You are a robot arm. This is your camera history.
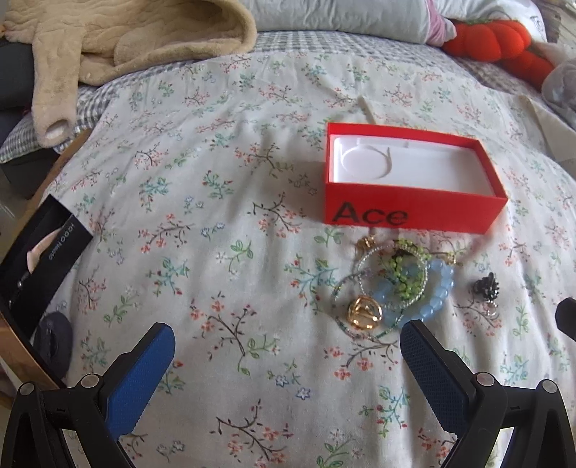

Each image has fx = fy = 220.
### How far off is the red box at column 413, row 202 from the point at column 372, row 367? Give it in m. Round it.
0.14 metres

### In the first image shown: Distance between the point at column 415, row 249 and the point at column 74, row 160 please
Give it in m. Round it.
0.58 metres

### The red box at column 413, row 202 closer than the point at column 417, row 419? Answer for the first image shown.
no

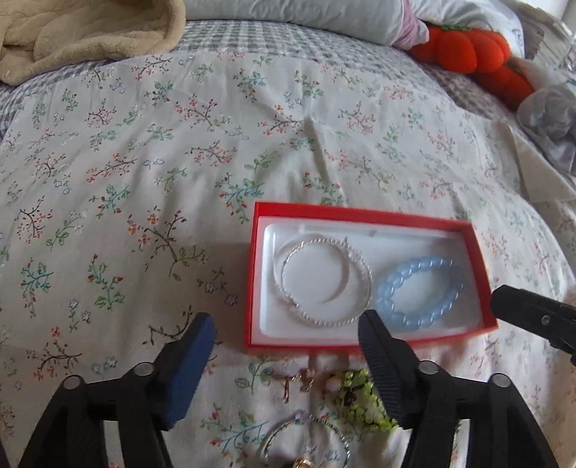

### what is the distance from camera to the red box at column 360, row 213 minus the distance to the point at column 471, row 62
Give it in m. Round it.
-0.26 metres

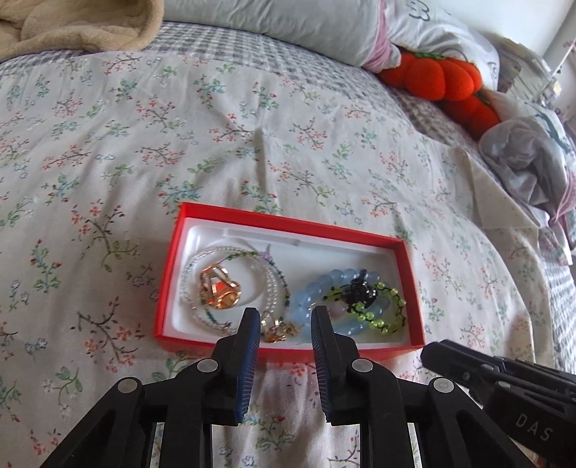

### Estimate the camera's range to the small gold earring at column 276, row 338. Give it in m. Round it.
0.16 metres

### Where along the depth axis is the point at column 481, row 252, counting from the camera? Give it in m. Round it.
0.34 metres

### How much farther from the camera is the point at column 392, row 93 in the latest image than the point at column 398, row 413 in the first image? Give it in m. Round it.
0.43 metres

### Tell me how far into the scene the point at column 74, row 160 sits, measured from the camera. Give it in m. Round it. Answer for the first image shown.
0.37 metres

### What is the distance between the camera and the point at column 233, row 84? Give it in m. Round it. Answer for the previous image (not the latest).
0.30 metres

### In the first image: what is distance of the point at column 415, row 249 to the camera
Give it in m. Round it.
0.23 metres

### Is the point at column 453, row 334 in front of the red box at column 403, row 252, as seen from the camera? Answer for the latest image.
no

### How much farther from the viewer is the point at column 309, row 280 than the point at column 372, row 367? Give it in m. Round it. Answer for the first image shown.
0.05 metres

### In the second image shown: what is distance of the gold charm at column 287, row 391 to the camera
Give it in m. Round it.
0.16 metres

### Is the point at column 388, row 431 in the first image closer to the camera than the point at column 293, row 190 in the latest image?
yes

